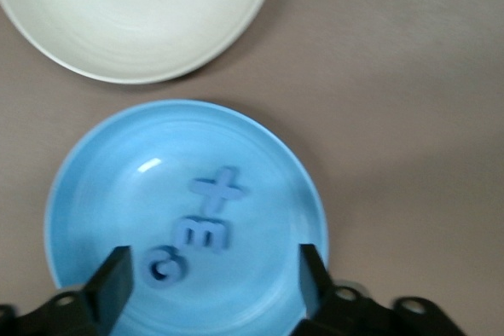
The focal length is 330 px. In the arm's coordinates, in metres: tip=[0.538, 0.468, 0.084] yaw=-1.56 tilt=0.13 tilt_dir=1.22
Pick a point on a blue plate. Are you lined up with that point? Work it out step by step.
Blue plate: at (186, 182)
Going straight down, the gripper lands at: (236, 205)
Error right in the picture: about -0.038 m
Error up in the picture: about 0.017 m
Picture right, in the arm's axes = (cos(yaw), sin(yaw)) = (cos(-1.56), sin(-1.56)) = (0.011, -1.000)
Picture up, in the arm's axes = (-sin(yaw), cos(yaw)) = (1.000, 0.011)
Move = error right * picture right + error up * picture up = -0.038 * (0.011, -1.000) + 0.017 * (1.000, 0.011) = (0.017, 0.038) m
New position = tip + move = (0.538, 0.468) + (0.017, 0.038) = (0.555, 0.506) m
Distance to move = sqrt(0.017^2 + 0.038^2) = 0.042 m
Lined up (within 0.02 m)? 0.042 >= 0.02, so no
